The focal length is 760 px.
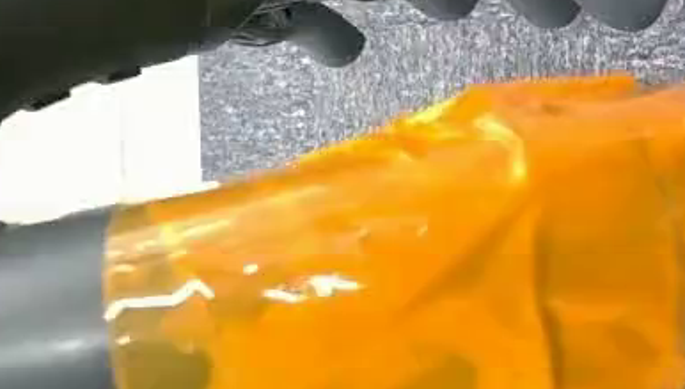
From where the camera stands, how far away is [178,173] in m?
1.194

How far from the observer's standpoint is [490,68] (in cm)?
70.8

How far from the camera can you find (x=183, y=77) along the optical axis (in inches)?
47.38

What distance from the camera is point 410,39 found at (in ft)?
2.595
